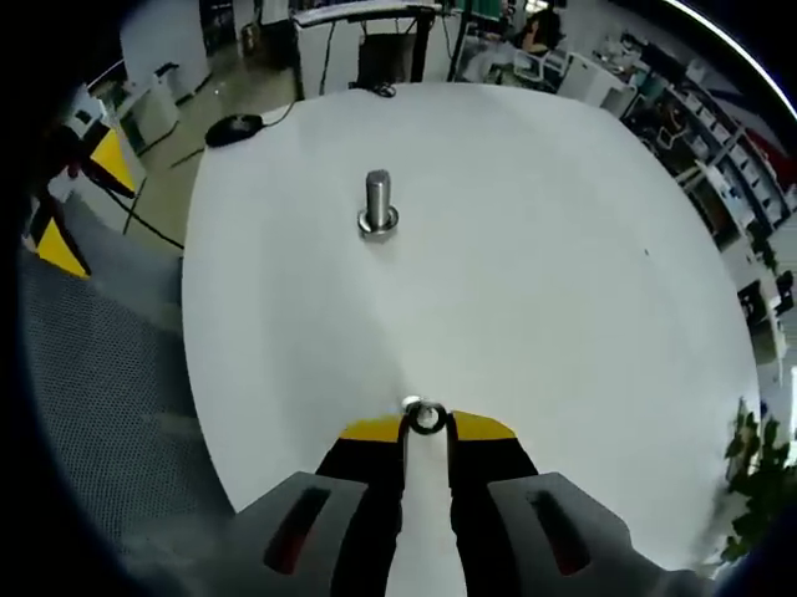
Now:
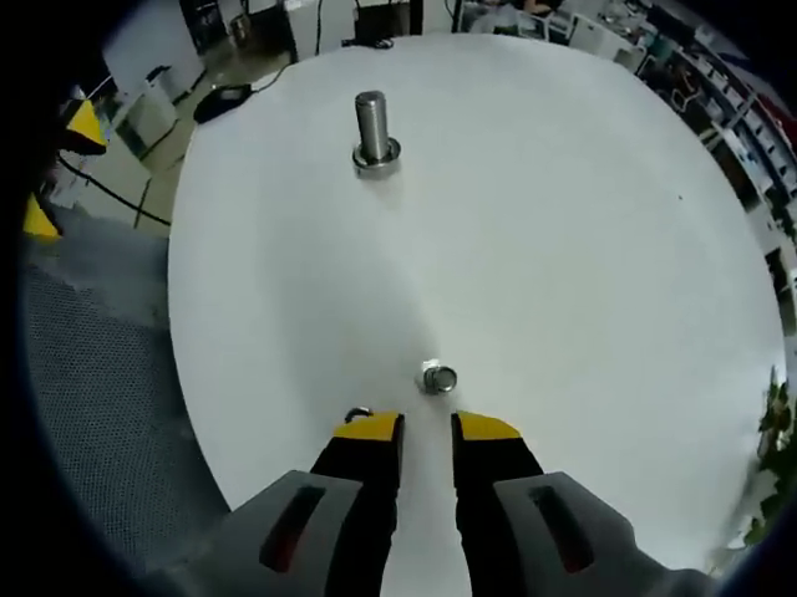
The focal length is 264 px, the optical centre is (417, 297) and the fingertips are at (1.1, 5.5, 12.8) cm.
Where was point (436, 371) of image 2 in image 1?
[416, 406]
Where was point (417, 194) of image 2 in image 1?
[410, 258]
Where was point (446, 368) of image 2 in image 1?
[421, 403]
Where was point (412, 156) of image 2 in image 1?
[408, 214]
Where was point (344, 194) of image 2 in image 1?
[348, 252]
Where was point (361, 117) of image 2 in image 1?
[369, 194]
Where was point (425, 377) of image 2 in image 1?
[406, 411]
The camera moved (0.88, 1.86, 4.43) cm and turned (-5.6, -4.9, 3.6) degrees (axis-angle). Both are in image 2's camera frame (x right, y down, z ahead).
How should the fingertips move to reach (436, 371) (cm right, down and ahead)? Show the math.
In image 1: (416, 406)
Lens distortion: small
Corrected for the turn = (416, 406) rotated by (5.6, 4.9, -3.6) degrees = (444, 376)
Parallax in x = 444 - 436 = 8 px, too small to triangulate
Depth by eye ≈ 14.0 cm
Right of the camera ≈ 1.0 cm
Down from the camera ≈ 4.1 cm
Offset = (right, down, depth) - fingertips = (1.0, 4.1, 14.0) - (1.1, 5.5, 12.8) = (-0.1, -1.4, 1.2) cm
Between the fingers? maybe
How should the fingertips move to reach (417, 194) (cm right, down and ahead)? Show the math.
In image 1: (410, 258)
Lens distortion: too large to triangulate
Depth by eye ≈ 18.2 cm
Right of the camera ≈ 0.0 cm
Down from the camera ≈ -7.5 cm
Offset = (right, down, depth) - fingertips = (0.0, -7.5, 18.2) - (1.1, 5.5, 12.8) = (-1.1, -13.0, 5.4) cm
Between the fingers? no
